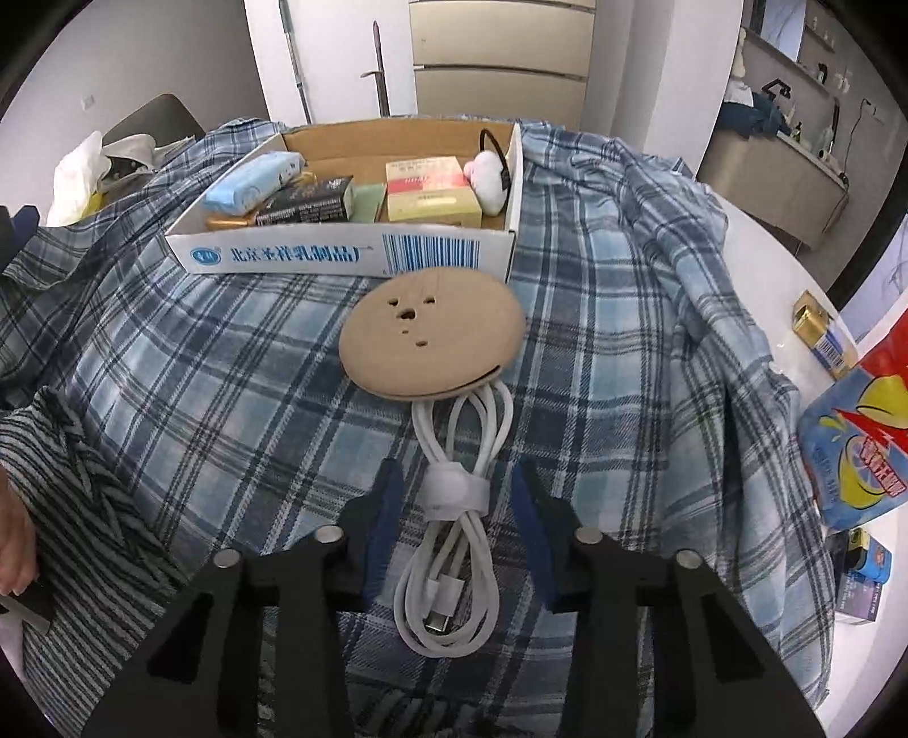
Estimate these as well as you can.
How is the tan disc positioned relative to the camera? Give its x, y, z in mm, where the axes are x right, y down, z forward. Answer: (-8, -18, 139)
